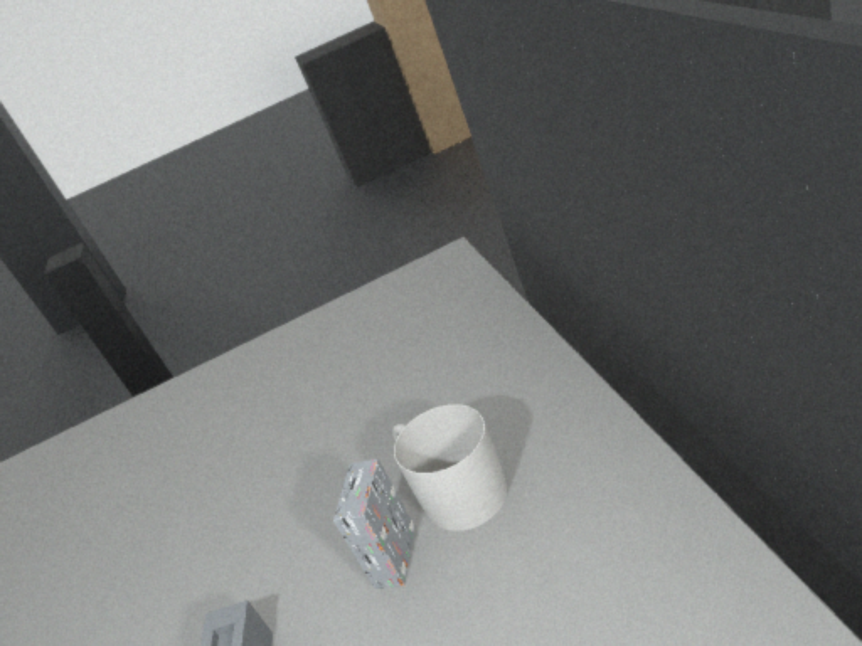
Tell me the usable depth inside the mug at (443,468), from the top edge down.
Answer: Around 7.8 centimeters
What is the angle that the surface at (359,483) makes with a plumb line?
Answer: Around 90 deg
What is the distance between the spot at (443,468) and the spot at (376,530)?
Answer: Around 14.6 centimeters
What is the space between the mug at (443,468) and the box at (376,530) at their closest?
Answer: Around 1.4 centimeters
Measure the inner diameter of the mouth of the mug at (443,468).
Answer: Around 8.9 centimeters
